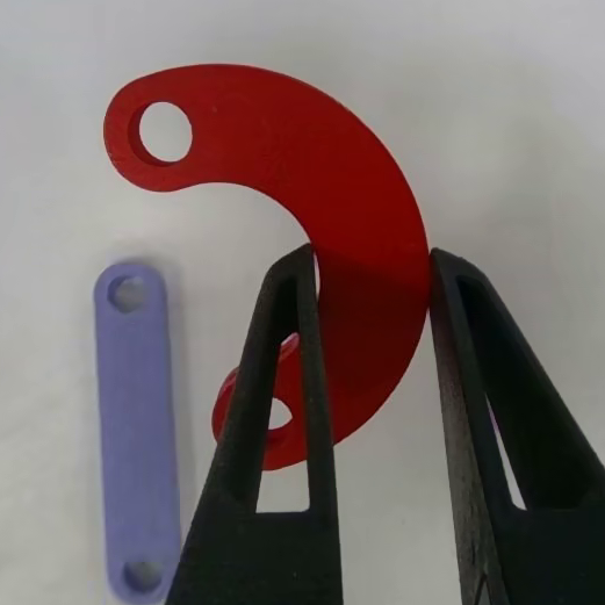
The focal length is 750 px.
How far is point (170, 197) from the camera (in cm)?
20.7
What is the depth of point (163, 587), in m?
0.187
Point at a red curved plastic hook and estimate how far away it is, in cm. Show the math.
Location: (285, 144)
Endpoints: (179, 68), (411, 358)
Size in the image = sqrt((411 - 179)^2 + (358 - 68)^2) = 371 px
Real size: about 6.3 cm
Depth = focal length * real size / size in the image = 750 * 6.3 / 371 = 12.7 cm
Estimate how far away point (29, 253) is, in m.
0.204
